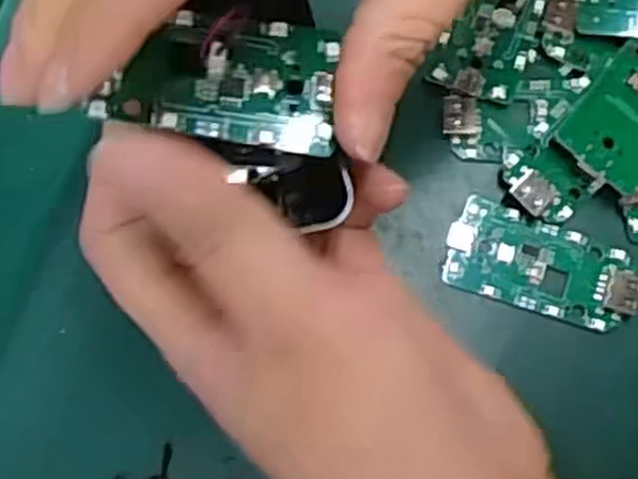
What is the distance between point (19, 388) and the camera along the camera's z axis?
26.6 cm

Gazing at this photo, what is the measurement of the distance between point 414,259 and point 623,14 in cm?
11.1

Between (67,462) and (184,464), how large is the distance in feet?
0.119

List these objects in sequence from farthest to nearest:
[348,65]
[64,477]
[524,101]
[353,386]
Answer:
[524,101]
[64,477]
[348,65]
[353,386]

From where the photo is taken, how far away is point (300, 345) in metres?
0.160

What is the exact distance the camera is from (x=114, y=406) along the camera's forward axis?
26.6 cm

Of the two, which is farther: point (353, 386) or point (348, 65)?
point (348, 65)

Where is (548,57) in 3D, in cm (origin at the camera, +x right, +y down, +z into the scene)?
(8.0, -6.4, 29.0)

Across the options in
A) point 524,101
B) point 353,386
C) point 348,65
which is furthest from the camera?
point 524,101

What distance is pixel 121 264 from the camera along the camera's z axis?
194 mm

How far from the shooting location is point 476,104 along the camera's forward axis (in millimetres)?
287

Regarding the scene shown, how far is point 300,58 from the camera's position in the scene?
0.644 feet

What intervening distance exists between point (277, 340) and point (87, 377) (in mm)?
128

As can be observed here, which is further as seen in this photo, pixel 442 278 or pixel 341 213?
pixel 442 278

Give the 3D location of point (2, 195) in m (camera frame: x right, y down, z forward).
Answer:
(-0.106, -0.015, 0.281)

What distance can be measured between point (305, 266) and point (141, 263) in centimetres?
4.7

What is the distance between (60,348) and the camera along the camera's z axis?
271mm

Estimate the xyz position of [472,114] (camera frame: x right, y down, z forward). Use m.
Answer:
(0.053, -0.043, 0.287)

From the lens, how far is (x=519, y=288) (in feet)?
0.901

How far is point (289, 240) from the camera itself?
0.166 meters

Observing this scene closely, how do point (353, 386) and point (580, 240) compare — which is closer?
point (353, 386)

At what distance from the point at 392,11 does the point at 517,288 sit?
0.127m
